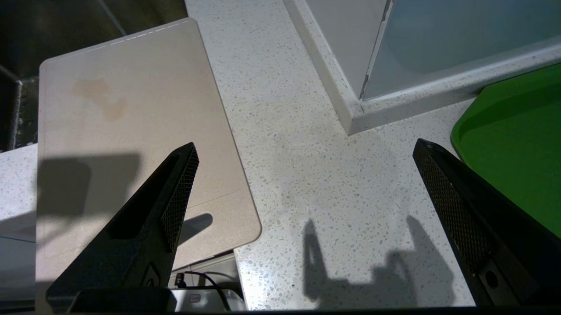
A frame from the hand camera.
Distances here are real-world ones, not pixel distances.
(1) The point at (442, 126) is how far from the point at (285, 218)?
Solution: Around 9.1in
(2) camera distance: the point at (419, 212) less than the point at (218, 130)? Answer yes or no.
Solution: Yes
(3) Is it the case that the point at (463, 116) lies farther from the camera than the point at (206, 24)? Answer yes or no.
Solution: No
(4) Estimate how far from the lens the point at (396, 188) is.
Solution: Around 12.8in
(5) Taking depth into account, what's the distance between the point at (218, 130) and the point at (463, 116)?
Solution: Around 12.1in
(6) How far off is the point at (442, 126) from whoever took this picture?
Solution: Around 14.0in
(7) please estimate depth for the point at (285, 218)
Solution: Around 12.5in
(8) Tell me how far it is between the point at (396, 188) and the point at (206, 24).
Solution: Around 15.3in
